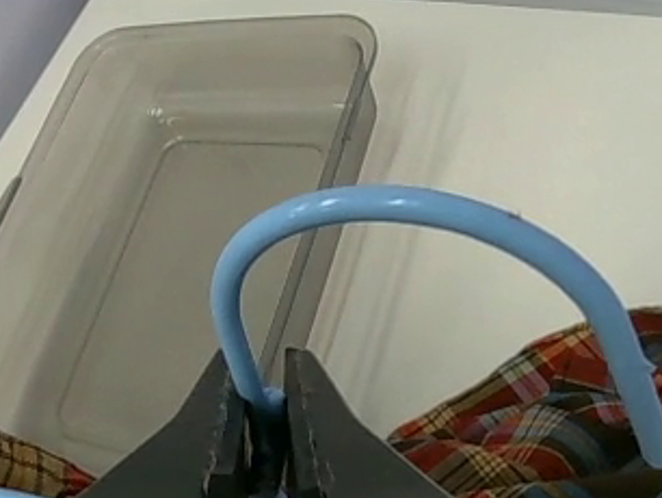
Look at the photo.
How far would I have to move to get from the spot at 107,79 to the spot at 202,14 in a straight line (m)? Tell me briefly.
About 0.154 meters, straight-line.
How far does the spot at 602,167 lie from the point of view of this shot (m)? Tell me briefly.
Looks like 0.639 meters.
Which is farther out, the spot at 254,148 or the spot at 643,152? Answer in a sentence.
That would be the spot at 254,148.
Quick one: depth of the spot at 130,330 (m)? Tell me briefly.
Roughly 0.725 meters.
